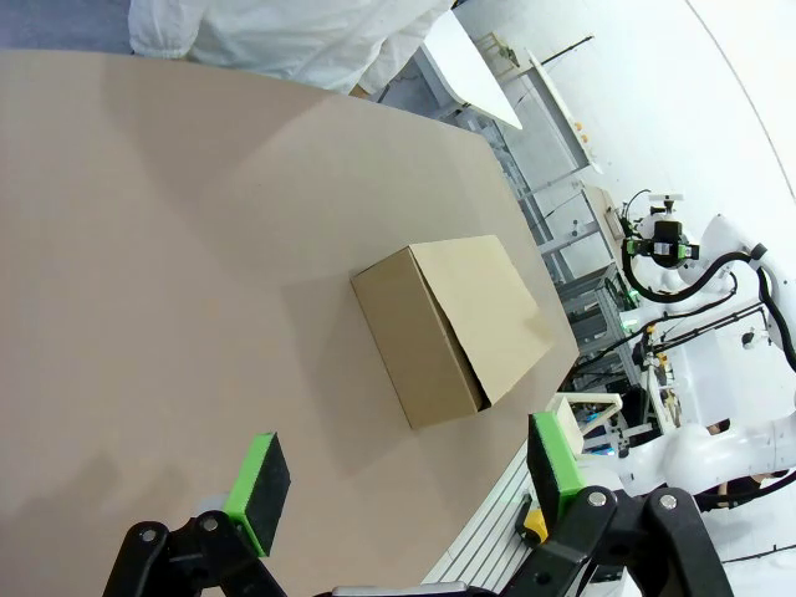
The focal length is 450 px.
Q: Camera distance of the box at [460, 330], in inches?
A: 17.7
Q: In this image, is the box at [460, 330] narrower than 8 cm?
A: No.
